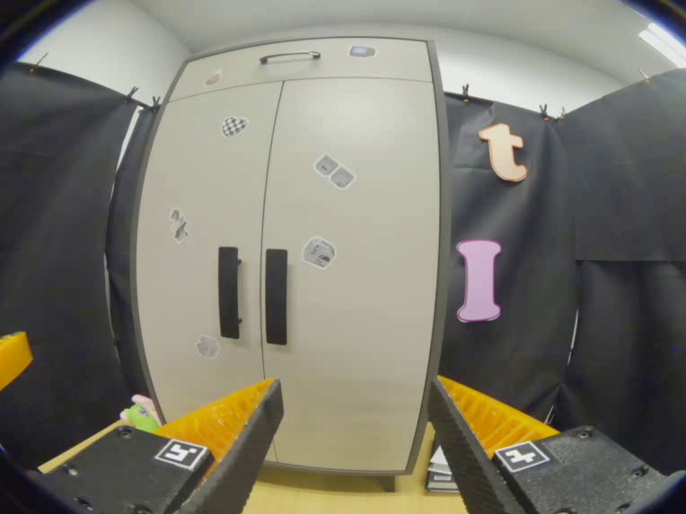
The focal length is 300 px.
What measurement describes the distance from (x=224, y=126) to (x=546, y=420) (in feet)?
5.29

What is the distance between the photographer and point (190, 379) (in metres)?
0.43

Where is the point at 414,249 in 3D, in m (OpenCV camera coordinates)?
(0.099, -0.012, 0.390)

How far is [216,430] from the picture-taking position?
0.291 ft

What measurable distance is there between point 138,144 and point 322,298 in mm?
1120

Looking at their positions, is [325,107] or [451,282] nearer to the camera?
[325,107]

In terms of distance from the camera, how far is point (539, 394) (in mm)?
868

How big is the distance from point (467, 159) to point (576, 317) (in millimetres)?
833

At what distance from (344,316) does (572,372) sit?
1.10m

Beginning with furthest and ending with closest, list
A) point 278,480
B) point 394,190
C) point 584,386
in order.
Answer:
point 584,386
point 278,480
point 394,190

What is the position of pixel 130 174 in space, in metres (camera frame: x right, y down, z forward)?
(-0.844, -0.386, 0.875)

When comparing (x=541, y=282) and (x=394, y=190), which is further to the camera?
(x=541, y=282)

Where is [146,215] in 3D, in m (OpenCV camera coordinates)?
(-0.345, -0.088, 0.418)

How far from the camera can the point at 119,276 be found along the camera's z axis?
862 mm

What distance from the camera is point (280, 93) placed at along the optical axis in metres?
0.42

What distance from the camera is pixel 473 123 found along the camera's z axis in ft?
3.09

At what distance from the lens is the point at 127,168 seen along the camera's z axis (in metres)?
0.88

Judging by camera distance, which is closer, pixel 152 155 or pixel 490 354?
pixel 152 155

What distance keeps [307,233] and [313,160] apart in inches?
4.95

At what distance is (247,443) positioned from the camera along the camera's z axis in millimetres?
86

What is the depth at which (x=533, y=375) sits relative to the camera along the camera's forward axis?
87.6 centimetres

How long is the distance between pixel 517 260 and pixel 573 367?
0.59m

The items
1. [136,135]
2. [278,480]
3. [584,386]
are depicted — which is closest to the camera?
[278,480]
